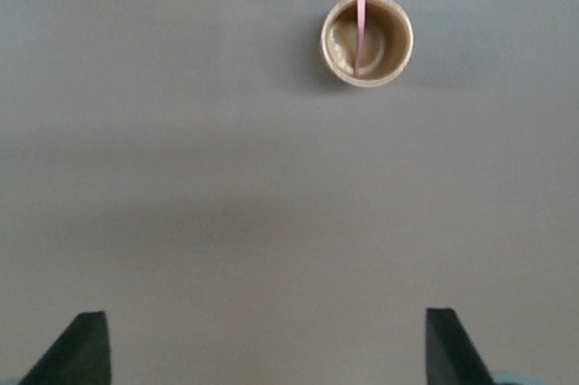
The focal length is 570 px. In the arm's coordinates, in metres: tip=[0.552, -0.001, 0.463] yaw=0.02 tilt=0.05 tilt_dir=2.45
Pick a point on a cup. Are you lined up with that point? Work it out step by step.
Cup: pixel (390, 35)
Spot straight below the gripper: (307, 136)
Offset right in the picture ≈ 0.086 m
Offset up in the picture ≈ 0.106 m
Picture right, in the arm's axes = (cos(yaw), sin(yaw)) = (cos(0.02), sin(0.02)) = (1.000, 0.020)
Picture up, in the arm's axes = (-sin(yaw), cos(yaw)) = (-0.020, 1.000)
Move = offset right * picture right + offset up * picture up = 0.086 * (1.000, 0.020) + 0.106 * (-0.020, 1.000) = (0.084, 0.108) m
New position = tip + move = (0.552, -0.001) + (0.084, 0.108) = (0.636, 0.107) m
Distance to move = sqrt(0.084^2 + 0.108^2) = 0.137 m
Lined up (within 0.02 m)? 0.137 >= 0.02, so no
